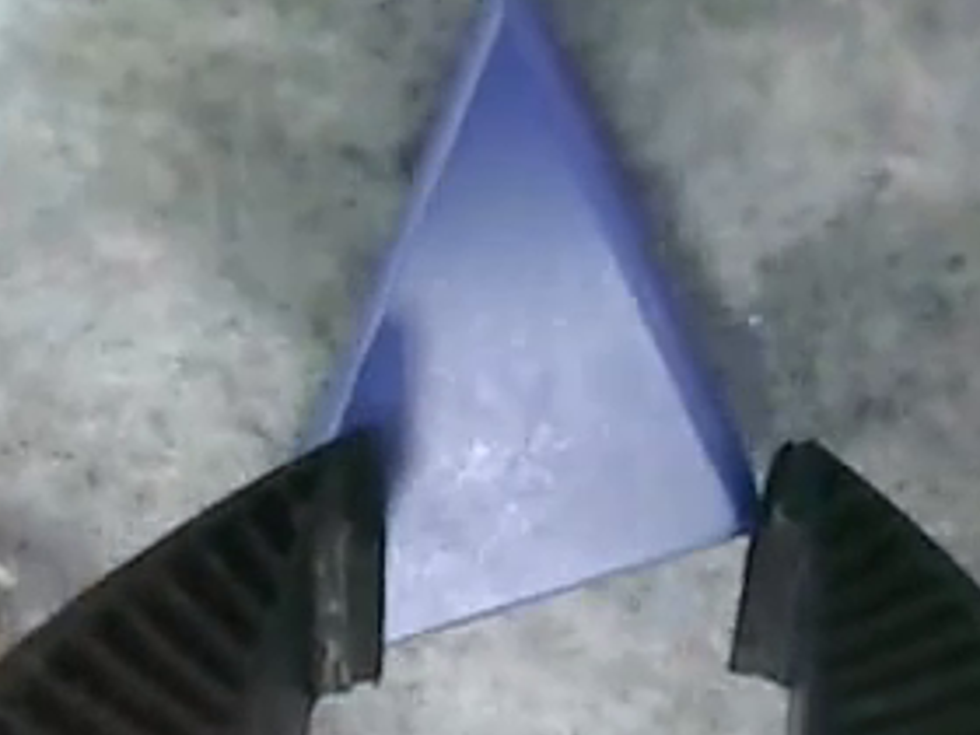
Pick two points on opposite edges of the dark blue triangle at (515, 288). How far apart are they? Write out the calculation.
Physical size: about 2.4 cm
Opposite edges: (346, 356), (645, 236)
Size in pixels = sqrt((645 - 346)^2 + (356 - 236)^2) = 322 px
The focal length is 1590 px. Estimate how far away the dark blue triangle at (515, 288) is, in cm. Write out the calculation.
Depth = focal length * physical size / size in pixels = 1590 * 2.4 / 322 = 11.9 cm
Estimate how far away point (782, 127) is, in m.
0.115
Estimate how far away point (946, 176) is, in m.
0.115
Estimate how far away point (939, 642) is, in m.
0.101
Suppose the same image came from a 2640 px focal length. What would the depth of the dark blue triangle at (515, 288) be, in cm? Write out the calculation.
Depth = focal length * physical size / size in pixels = 2640 * 2.4 / 322 = 19.7 cm
